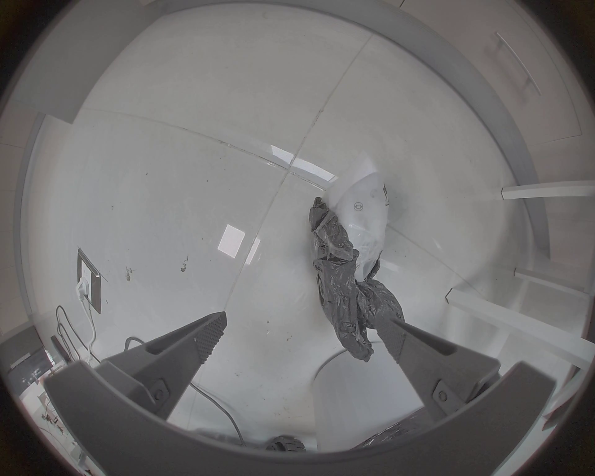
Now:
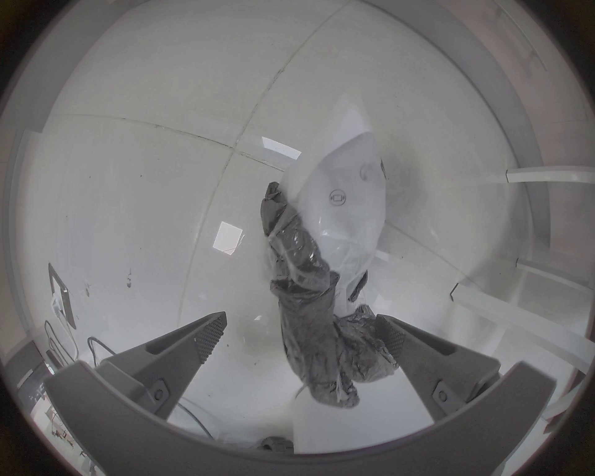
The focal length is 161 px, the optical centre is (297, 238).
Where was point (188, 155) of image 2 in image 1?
[252, 170]
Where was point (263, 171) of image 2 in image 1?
[310, 188]
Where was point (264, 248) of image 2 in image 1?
[308, 241]
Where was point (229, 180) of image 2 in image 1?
[284, 192]
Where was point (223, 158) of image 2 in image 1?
[280, 176]
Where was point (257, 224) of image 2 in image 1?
[304, 225]
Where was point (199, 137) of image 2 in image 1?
[260, 157]
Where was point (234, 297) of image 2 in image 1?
[281, 280]
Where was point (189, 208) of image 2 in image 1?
[251, 210]
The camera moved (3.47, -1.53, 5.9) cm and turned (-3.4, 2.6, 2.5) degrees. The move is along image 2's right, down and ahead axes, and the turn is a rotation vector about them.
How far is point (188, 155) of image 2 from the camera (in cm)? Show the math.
Same point in image 1: (252, 170)
Lens distortion: too large to triangulate
Estimated depth ≈ 12.7 cm
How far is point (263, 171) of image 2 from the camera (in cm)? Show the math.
Same point in image 1: (310, 188)
Lens distortion: small
Without the rotation = (310, 188) rotated by (3.4, -2.6, -2.5) degrees = (300, 177)
Parallax in x = 300 − 263 = 37 px
Pixels from centre = 300 − 297 = 3 px
Depth = (focal length × move right − pixels from centre × move ahead) / parallax = (161 × 3.47 − 3 × 5.9) / 37 = (558.67 − 17.7) / 37 = 540.97 / 37 = 14.6 cm
